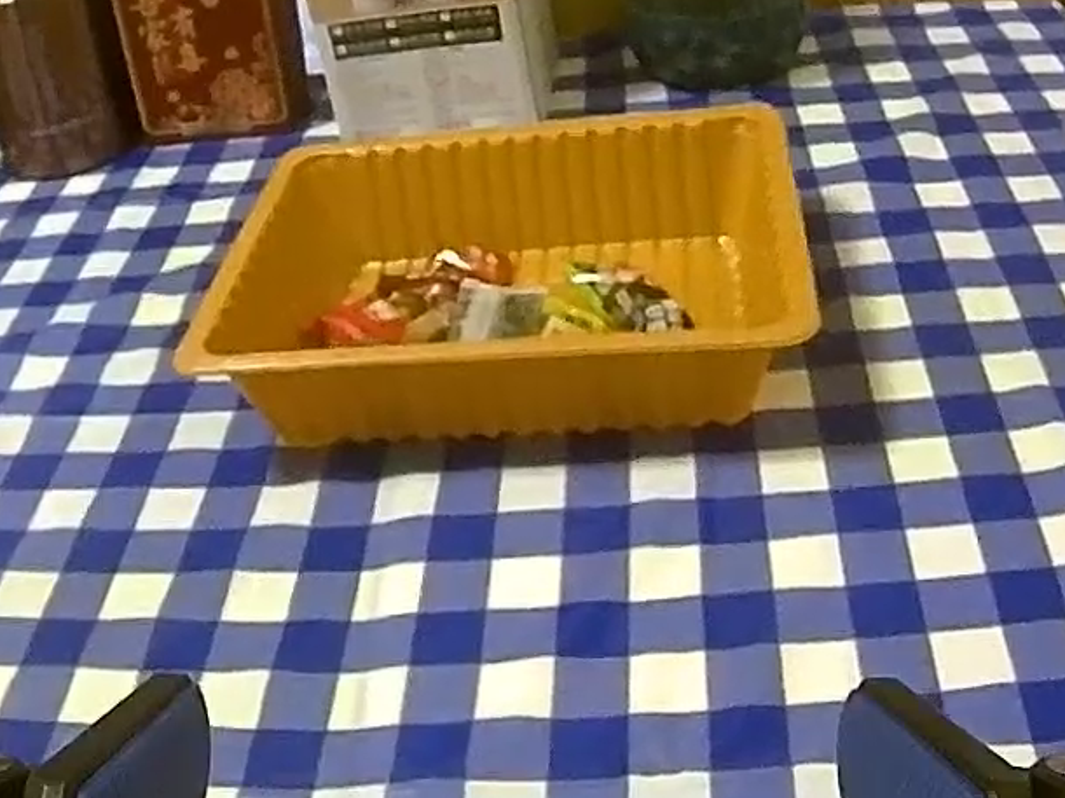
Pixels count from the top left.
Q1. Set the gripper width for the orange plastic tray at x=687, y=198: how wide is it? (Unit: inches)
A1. 10.9

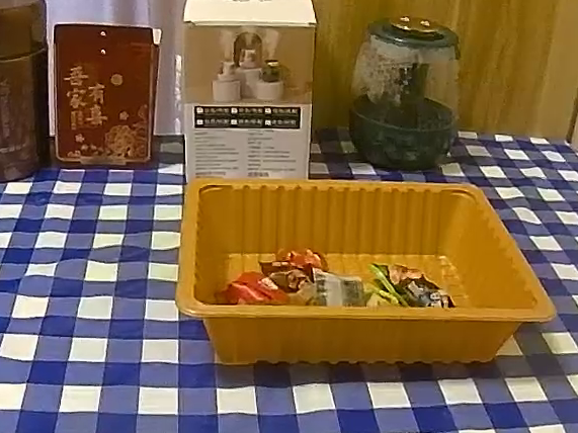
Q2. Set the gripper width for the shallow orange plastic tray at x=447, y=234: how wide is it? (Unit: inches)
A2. 10.9

